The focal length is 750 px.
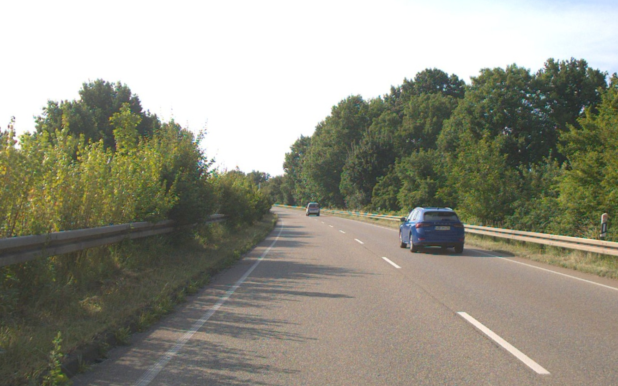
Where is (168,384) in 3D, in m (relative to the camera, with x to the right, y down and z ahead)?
(-1.19, 1.56, 6.37)

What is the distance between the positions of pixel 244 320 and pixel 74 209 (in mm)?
3047

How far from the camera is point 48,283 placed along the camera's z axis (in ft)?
30.9

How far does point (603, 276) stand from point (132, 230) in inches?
397

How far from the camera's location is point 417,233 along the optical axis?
2420 cm

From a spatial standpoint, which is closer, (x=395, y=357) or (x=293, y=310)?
(x=395, y=357)

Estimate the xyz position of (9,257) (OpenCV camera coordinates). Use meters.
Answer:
(-3.34, 0.69, 8.45)

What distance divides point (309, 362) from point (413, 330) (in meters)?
2.28

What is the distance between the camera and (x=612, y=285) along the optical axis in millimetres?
14374

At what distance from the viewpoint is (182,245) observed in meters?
18.9

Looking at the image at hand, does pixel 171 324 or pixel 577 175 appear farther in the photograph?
pixel 577 175

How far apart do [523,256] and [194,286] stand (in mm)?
12850

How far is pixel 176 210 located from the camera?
60.2ft

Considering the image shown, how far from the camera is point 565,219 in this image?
30.0 meters

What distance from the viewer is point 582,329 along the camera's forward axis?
9165 mm

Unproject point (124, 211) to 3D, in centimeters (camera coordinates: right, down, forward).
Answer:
(-331, 31, 1351)

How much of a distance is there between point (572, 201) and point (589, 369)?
79.8ft

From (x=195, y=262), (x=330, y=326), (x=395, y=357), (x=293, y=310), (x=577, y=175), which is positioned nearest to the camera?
(x=395, y=357)

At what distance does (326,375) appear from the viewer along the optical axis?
22.2 feet

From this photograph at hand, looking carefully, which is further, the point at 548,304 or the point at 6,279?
the point at 548,304

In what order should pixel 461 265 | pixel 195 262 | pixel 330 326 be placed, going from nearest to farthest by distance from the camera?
pixel 330 326, pixel 195 262, pixel 461 265

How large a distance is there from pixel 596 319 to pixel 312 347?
4.34 meters

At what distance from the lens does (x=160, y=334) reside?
8855 millimetres
